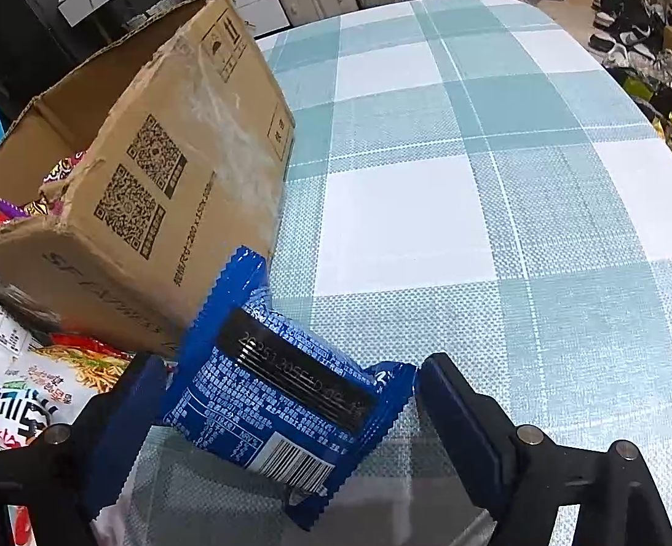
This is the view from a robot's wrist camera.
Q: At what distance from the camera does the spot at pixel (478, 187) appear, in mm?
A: 169 mm
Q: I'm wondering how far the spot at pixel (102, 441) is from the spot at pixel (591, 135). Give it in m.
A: 0.244 m
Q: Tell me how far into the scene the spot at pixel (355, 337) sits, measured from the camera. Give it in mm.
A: 147 mm
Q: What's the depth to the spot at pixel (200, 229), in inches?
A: 4.8 in
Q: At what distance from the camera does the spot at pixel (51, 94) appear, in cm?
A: 20.2 cm
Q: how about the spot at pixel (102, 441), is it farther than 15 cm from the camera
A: no
